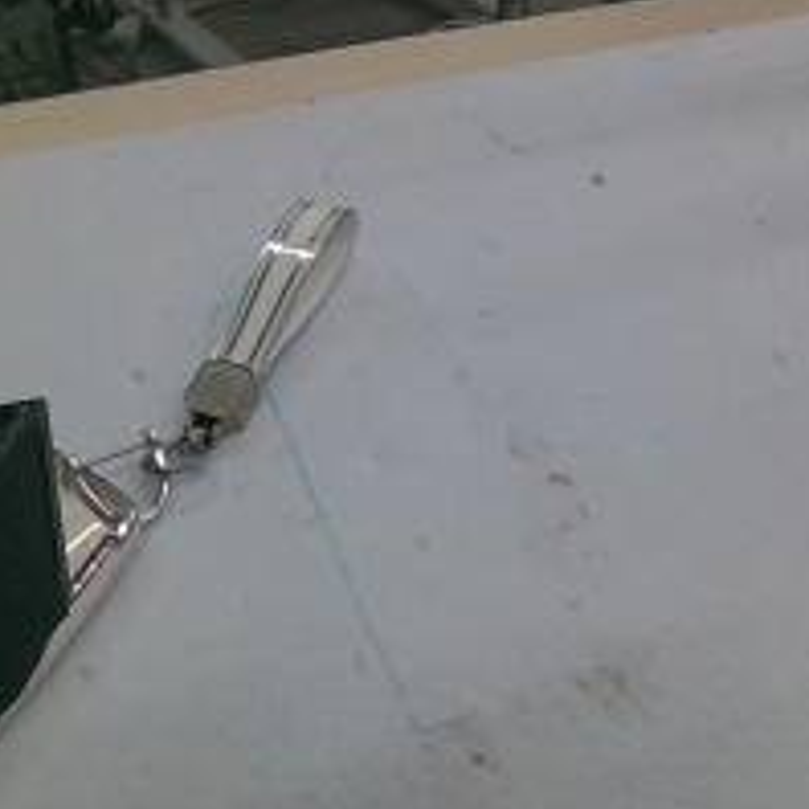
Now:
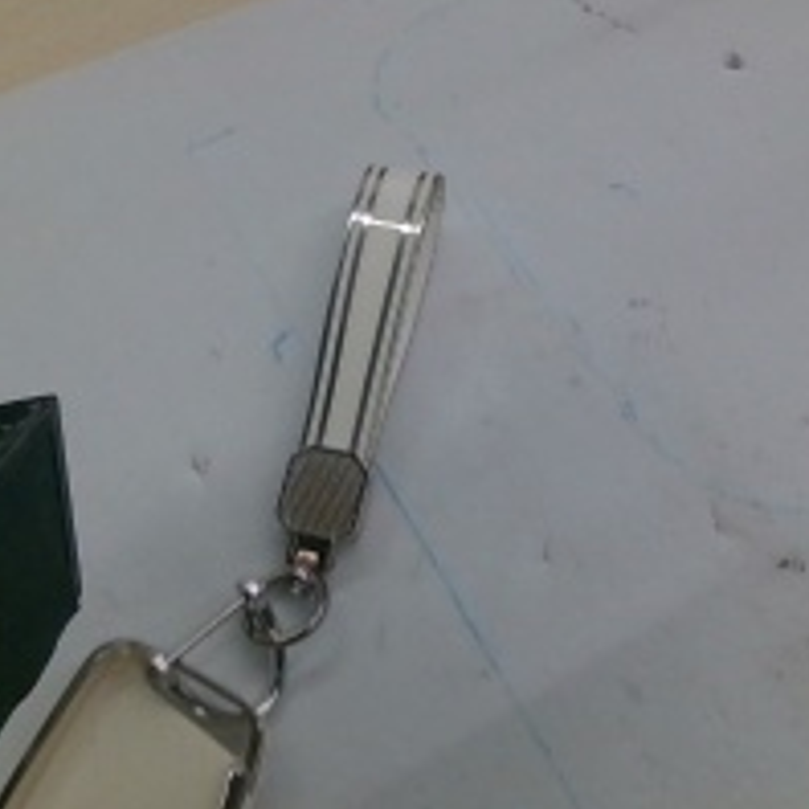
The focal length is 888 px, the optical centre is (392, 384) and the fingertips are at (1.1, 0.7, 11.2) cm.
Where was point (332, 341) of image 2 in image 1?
[248, 297]
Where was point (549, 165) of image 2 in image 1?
[443, 227]
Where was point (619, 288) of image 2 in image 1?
[474, 303]
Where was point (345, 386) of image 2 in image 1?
[251, 327]
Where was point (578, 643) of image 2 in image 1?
[387, 510]
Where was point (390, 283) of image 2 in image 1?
[296, 267]
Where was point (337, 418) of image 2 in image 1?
[240, 346]
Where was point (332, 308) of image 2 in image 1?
[253, 279]
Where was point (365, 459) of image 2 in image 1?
[256, 372]
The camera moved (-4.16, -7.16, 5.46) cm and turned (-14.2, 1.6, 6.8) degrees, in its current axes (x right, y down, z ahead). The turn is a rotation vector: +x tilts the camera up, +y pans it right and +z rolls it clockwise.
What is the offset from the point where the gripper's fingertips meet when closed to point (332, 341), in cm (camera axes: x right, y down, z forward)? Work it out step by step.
Match in image 1: (248, 297)
Lens distortion: small
Without the rotation = (248, 297) rotated by (14.2, -1.6, -6.8) degrees = (190, 85)
Shift in y = 85 - 341 = -256 px
Pixels from centre = 85 - 384 = -299 px
Depth = (focal length × move down - pixels from centre × move ahead) / shift = (888 × (-7.16) - (-299) × 5.46) / (-256) = (-6358.08 - (-1632.54)) / (-256) = -4725.54 / (-256) = 18.5 cm
Right of the camera = (x - centre x) × depth / focal length = (332 - 392) × 18.5 / 888 = -1.2 cm
Down from the camera = (y - centre y) × depth / focal length = (341 - 384) × 18.5 / 888 = -0.9 cm
From the fingertips = (right, down, depth) - fingertips = (-1.2, -0.9, 18.5) - (1.1, 0.7, 11.2) = (-2.3, -1.6, 7.3) cm
Between the fingers? no
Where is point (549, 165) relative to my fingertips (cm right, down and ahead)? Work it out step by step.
Match in image 1: (443, 227)
Lens distortion: small
Without the rotation = (443, 227) rotated by (14.2, -1.6, -6.8) degrees = (387, -19)
Shift in y = -19 - 165 = -184 px
Pixels from centre = -19 - 384 = -403 px
Depth = (focal length × move down - pixels from centre × move ahead) / shift = (888 × (-7.16) - (-403) × 5.46) / (-184) = (-6358.08 - (-2200.38)) / (-184) = -4157.7 / (-184) = 22.6 cm
Right of the camera = (x - centre x) × depth / focal length = (549 - 392) × 22.6 / 888 = 4.0 cm
Down from the camera = (y - centre y) × depth / focal length = (165 - 384) × 22.6 / 888 = -5.6 cm
From the fingertips = (right, down, depth) - fingertips = (4.0, -5.6, 22.6) - (1.1, 0.7, 11.2) = (2.9, -6.3, 11.4) cm
Between the fingers? no
